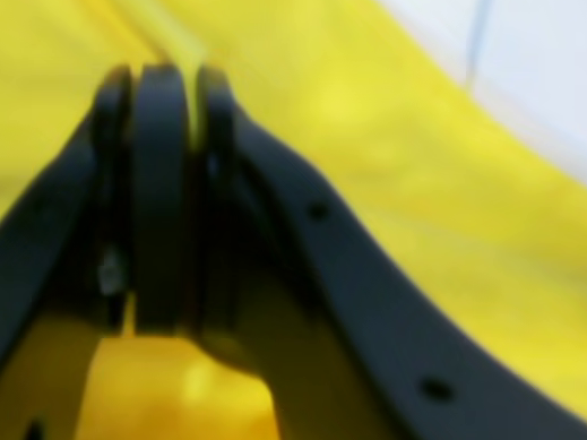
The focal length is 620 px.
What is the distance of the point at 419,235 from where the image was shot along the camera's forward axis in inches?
5.75

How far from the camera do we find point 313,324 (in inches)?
2.83

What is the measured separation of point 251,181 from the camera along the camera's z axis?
9.0 centimetres

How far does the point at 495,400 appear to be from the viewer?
6.3 cm

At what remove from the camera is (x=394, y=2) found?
5.70 inches

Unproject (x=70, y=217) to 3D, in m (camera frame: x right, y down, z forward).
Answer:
(-0.029, 0.000, 0.077)

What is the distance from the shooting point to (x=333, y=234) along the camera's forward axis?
0.264ft

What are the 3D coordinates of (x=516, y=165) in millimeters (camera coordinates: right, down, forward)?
(48, -13, 148)

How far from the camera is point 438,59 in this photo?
0.146 metres

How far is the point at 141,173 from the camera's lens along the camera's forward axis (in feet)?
0.289

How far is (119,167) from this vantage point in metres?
0.092
